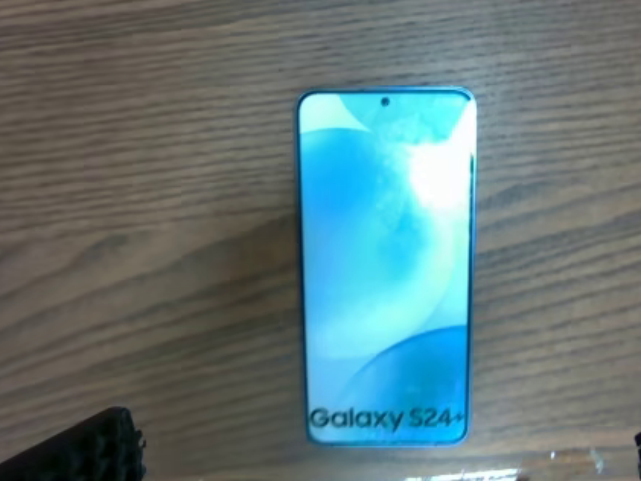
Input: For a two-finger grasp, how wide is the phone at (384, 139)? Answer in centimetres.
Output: 7.4 centimetres
